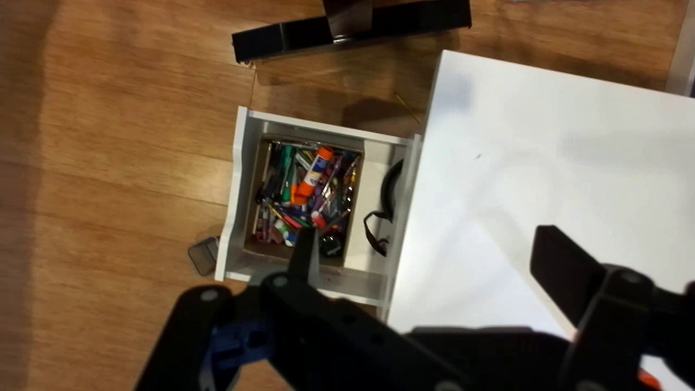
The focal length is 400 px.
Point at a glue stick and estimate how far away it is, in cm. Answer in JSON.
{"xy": [324, 155], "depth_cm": 75.1}
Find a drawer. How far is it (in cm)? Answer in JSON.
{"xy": [358, 281], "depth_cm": 81.2}
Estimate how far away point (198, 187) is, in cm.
123.2
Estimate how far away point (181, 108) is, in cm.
121.9
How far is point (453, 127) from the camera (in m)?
0.450
